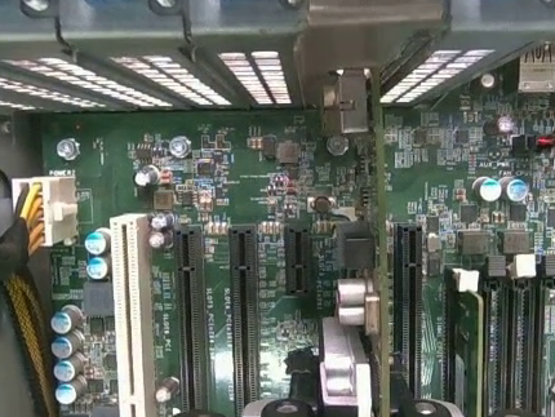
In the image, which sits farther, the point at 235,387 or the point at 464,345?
the point at 235,387

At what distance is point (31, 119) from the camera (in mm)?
194

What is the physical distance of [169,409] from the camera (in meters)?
0.20

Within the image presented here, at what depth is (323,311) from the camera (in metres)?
0.19

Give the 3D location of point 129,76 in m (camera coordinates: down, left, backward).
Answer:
(-0.030, 0.034, -0.119)

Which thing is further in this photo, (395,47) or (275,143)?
(275,143)

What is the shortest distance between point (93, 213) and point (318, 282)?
3.48 inches

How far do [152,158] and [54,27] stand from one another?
11.1cm

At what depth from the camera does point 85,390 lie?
201mm

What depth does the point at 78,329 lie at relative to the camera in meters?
0.20

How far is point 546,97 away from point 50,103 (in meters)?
0.17

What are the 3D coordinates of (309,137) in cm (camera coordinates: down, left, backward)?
(-2.6, -1.2, -18.9)

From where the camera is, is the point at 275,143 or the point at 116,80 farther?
the point at 275,143

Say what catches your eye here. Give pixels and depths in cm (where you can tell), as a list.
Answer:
- green motherboard (226, 169): 19.2 cm
- gpu (343, 369)

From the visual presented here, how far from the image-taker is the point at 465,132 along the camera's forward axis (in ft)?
0.61

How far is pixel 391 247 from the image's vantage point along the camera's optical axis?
7.42 inches

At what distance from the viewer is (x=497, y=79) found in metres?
0.18

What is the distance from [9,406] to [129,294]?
5.7 centimetres
